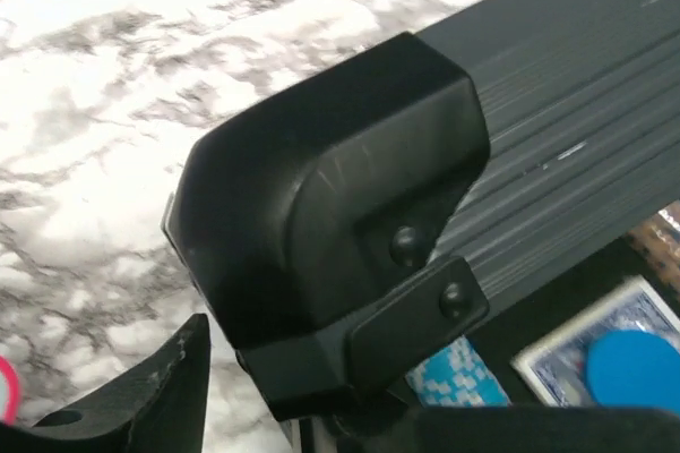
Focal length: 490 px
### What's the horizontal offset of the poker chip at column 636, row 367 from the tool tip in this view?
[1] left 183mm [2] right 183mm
[2]

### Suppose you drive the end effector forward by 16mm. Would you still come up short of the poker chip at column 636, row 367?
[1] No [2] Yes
[2]

